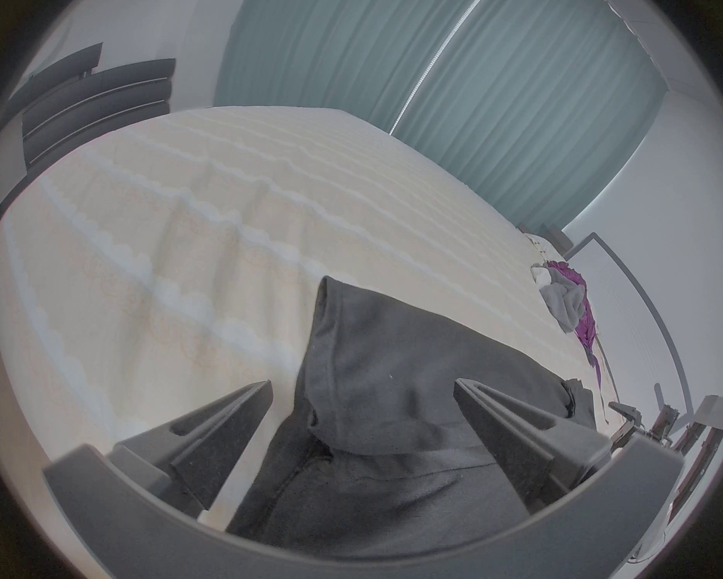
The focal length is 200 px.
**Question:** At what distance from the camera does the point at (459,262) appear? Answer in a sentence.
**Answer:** I'd estimate 0.290m.

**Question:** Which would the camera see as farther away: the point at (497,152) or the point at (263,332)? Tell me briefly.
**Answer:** Farther: the point at (497,152)

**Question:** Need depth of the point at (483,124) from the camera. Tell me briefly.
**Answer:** Looks like 0.985m.

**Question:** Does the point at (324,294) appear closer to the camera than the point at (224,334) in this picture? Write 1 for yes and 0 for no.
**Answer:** 0

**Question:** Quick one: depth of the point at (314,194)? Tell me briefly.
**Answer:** Close to 0.219m.

